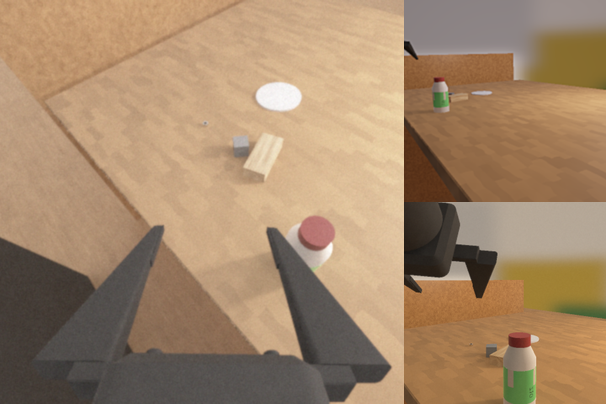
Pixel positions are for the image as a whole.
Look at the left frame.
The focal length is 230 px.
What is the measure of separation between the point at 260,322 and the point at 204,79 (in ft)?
1.589

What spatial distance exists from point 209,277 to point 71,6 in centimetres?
65.8

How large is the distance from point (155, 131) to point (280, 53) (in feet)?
1.166

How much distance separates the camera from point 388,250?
28.0 centimetres

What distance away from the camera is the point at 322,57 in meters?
0.510

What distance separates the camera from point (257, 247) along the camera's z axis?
30.6 cm

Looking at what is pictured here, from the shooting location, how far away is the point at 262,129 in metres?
0.417

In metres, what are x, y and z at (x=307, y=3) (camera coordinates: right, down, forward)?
(0.304, -0.573, 0.657)

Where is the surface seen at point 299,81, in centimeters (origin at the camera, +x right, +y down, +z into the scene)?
(20.5, -24.9, 47.4)

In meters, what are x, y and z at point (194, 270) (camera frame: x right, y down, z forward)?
(-0.009, 0.089, 0.303)

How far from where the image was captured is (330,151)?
1.221ft

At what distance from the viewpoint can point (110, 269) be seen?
1.075m

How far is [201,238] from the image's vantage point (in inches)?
12.76

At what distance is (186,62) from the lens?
0.563 metres

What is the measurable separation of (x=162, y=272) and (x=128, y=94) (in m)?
0.745

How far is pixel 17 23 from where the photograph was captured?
51.0 centimetres
